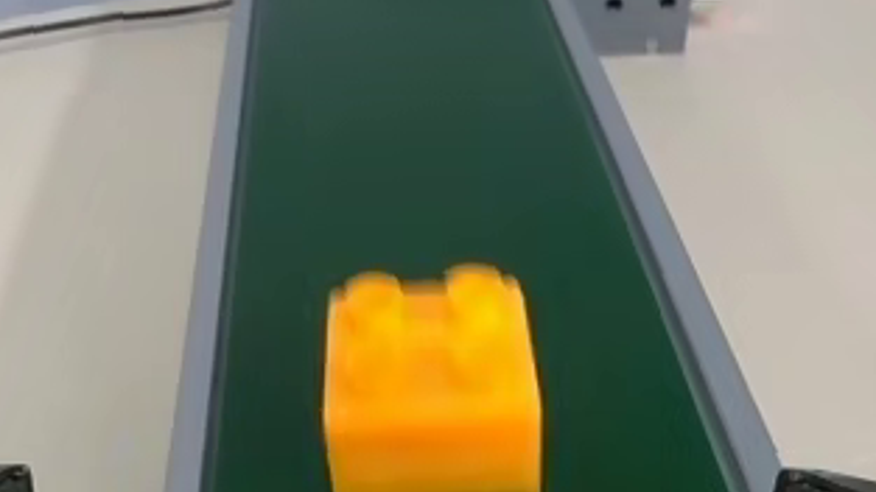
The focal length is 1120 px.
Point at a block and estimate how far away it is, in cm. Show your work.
Pixel: (435, 395)
Opposite edges: (324, 396), (539, 384)
Apparent size = sqrt((539 - 324)^2 + (396 - 384)^2) = 215 px
Real size ≈ 2.9 cm
Depth = focal length * real size / apparent size = 1120 * 2.9 / 215 = 15.1 cm
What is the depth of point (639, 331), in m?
0.180
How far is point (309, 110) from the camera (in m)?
0.257
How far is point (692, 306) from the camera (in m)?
0.184
